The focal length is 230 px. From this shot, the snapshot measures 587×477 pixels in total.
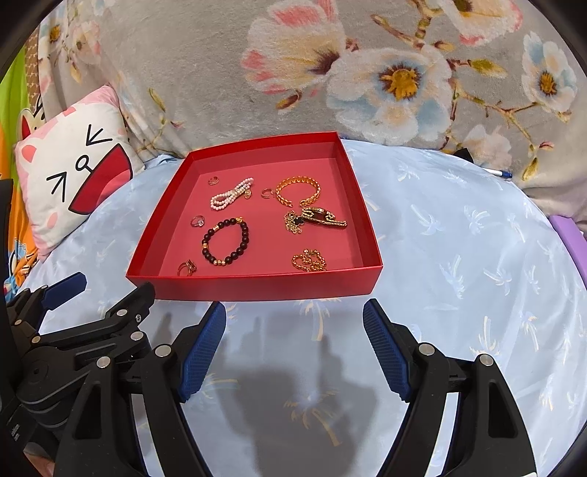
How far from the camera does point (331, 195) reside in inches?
11.44

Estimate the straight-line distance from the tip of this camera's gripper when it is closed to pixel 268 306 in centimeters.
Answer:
8.3

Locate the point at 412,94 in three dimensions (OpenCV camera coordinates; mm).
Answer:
(193, -250, 273)

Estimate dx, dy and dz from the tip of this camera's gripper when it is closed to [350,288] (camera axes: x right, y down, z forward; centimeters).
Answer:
(4.7, 0.0, 6.3)

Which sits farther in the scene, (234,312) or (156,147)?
(156,147)

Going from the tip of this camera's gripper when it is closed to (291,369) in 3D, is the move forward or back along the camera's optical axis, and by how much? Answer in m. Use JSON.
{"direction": "forward", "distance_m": 0.035}

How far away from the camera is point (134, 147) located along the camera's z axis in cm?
46.9

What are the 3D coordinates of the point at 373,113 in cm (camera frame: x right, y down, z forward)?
(13.7, -23.1, 33.0)

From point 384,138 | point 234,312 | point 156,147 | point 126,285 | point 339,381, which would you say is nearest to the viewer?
point 339,381

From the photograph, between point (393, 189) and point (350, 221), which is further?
point (393, 189)

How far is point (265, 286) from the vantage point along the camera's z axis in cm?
18.3

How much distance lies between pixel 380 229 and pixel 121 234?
40.0 cm

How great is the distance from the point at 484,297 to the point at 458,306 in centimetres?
4.4

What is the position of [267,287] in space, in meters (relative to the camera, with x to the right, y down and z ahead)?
(-0.023, 0.034, 0.186)

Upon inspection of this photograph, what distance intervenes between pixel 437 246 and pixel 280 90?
13.66 inches

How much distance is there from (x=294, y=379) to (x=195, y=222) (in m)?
0.232

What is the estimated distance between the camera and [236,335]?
18.8 cm

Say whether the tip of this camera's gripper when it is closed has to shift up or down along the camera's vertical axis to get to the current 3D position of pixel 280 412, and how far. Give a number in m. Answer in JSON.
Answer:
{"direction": "down", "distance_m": 0.089}

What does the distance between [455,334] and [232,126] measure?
0.497m

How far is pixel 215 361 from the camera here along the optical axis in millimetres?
170

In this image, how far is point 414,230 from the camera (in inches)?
9.50

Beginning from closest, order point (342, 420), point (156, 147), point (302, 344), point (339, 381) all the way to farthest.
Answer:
point (342, 420) < point (339, 381) < point (302, 344) < point (156, 147)

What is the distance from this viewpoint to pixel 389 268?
0.218m

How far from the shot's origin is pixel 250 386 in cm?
15.5

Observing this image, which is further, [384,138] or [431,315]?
[384,138]

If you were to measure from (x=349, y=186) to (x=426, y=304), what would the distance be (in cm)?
16.2

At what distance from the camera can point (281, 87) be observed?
12.73 inches
